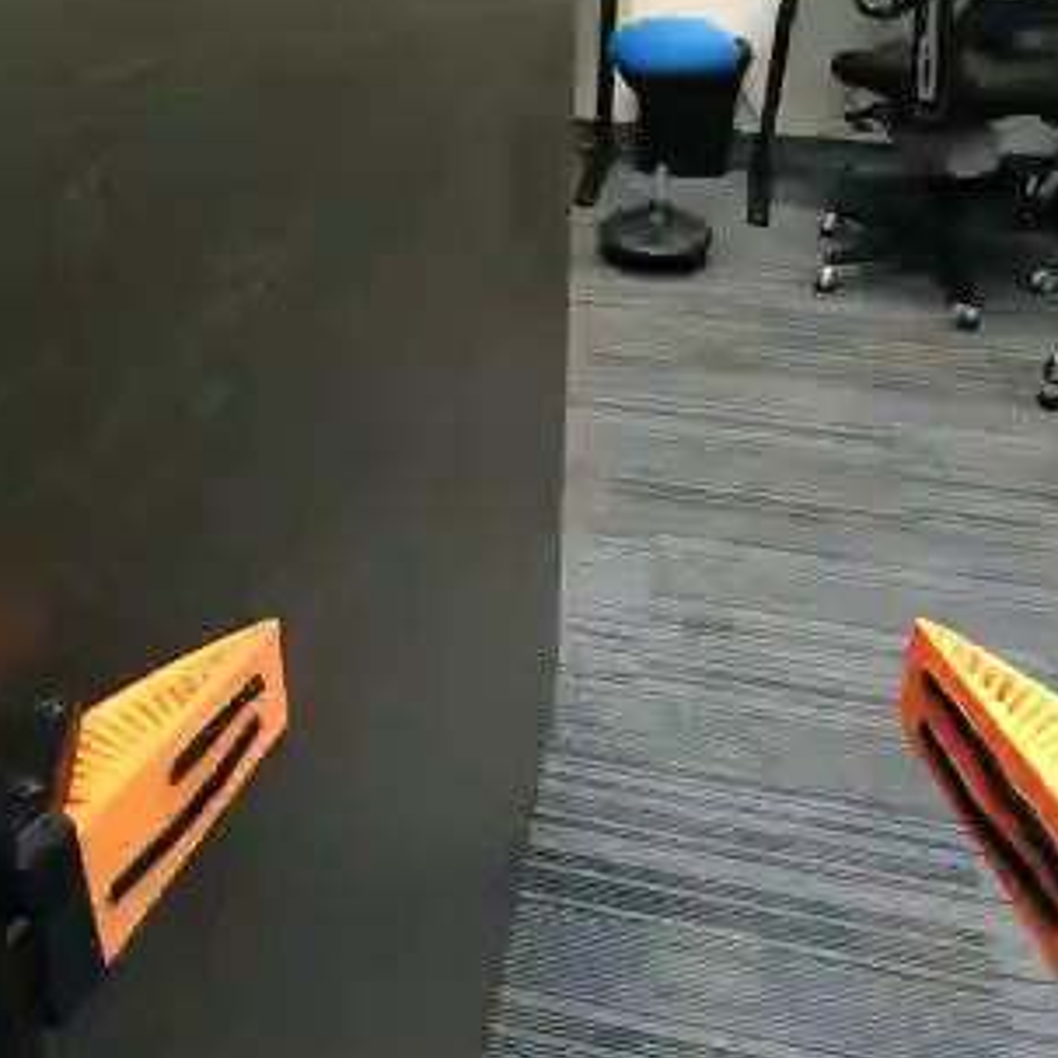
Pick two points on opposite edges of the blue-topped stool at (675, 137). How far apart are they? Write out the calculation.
True size ~ 62.3 cm
Edge pixels: (670, 271), (680, 20)
Size in pixels = sqrt((680 - 670)**2 + (271 - 20)**2) = 251 px
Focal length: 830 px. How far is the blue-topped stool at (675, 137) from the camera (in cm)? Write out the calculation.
Distance = focal length * true size / size in pixels = 830 * 62.3 / 251 = 206.0 cm
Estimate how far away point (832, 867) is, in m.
1.039
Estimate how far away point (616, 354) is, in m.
1.994
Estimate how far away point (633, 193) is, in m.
2.839
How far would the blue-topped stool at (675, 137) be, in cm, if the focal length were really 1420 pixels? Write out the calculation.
Distance = focal length * true size / size in pixels = 1420 * 62.3 / 251 = 352.5 cm
